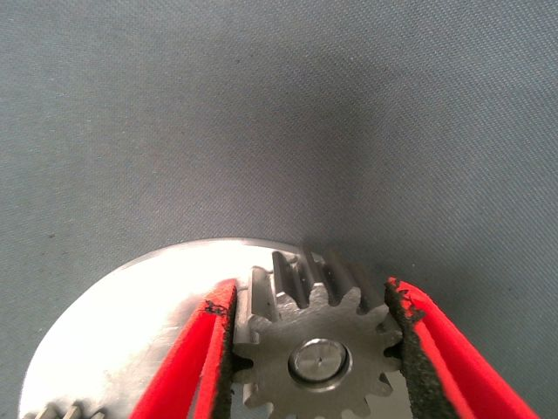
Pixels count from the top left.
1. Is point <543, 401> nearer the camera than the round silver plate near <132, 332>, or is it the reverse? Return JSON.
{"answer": "round silver plate near <132, 332>"}
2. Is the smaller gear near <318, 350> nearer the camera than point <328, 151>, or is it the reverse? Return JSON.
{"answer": "smaller gear near <318, 350>"}
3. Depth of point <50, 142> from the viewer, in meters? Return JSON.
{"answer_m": 0.10}
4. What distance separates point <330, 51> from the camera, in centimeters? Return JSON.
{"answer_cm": 10}
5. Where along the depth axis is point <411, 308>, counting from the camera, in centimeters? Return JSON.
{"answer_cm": 8}
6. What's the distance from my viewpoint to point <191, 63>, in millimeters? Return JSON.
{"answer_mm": 95}
